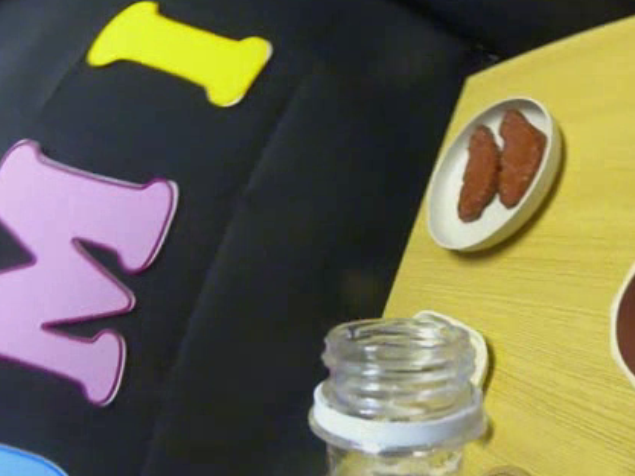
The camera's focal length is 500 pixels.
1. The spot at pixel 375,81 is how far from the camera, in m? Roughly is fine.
0.84 m
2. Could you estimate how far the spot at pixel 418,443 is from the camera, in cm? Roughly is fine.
7 cm
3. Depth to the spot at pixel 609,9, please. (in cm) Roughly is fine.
75 cm
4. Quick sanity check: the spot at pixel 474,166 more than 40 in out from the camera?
no
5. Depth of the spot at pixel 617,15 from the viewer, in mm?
755 mm
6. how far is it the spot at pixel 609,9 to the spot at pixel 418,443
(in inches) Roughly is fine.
41 in
